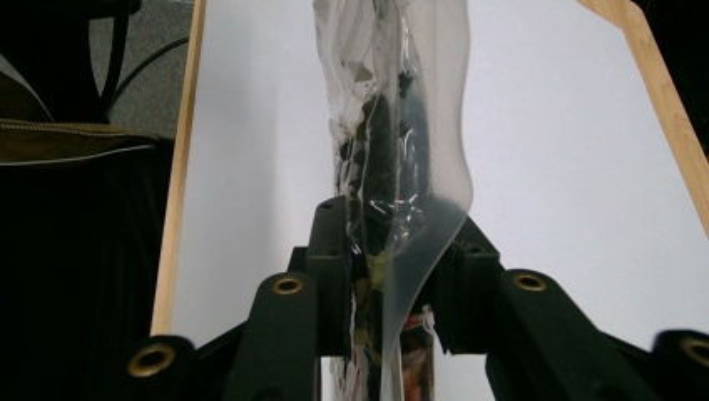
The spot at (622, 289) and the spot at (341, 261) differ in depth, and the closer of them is the spot at (341, 261).
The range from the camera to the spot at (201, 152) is 30.3 centimeters.
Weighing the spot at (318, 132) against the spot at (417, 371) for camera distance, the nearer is the spot at (417, 371).
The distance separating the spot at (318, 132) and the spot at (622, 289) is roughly 31.3 centimeters.
